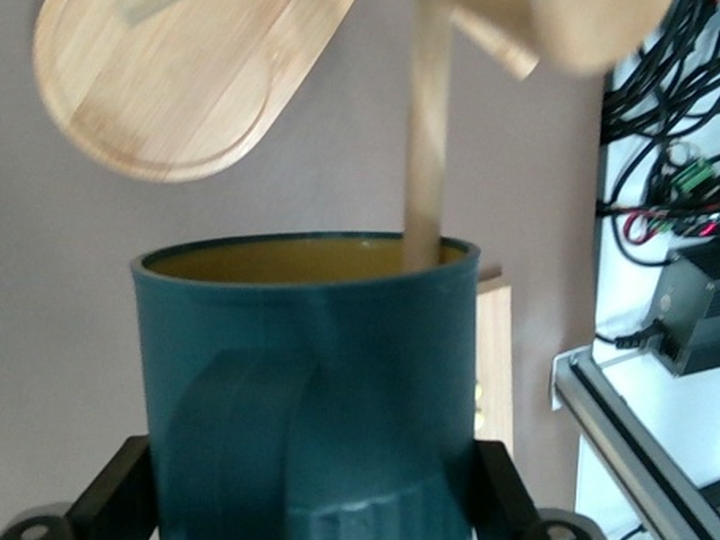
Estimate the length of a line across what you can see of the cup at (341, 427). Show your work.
Physical size ≈ 6.2 cm
Edge pixels: (149, 427), (471, 427)
Apparent size = 471 − 149 = 322 px
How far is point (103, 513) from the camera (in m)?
0.119
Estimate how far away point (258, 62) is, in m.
0.357
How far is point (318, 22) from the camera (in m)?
0.353
